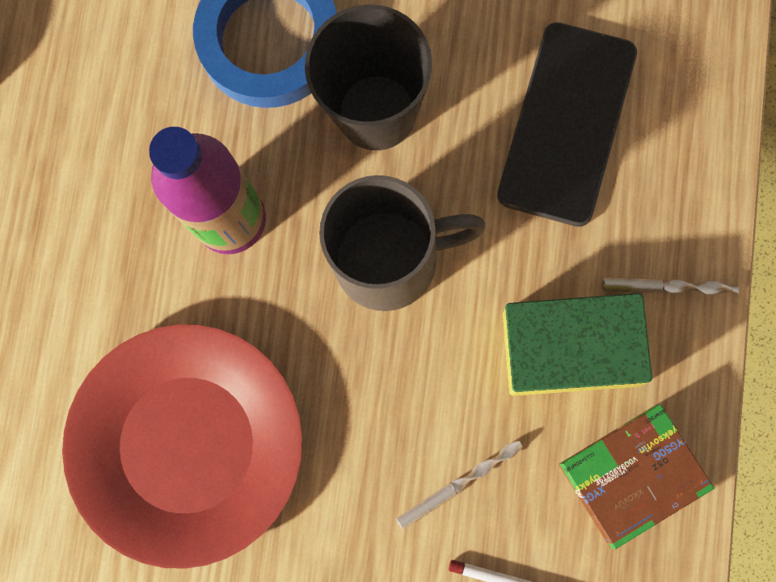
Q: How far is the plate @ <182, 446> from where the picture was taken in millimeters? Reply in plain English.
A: From the lens, the plate @ <182, 446> is about 814 millimetres away.
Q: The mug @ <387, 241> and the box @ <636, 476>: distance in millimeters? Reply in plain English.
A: Taking depth into account, the mug @ <387, 241> and the box @ <636, 476> are 251 millimetres apart.
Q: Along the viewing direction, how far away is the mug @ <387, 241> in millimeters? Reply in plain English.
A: From the lens, the mug @ <387, 241> is about 833 millimetres away.
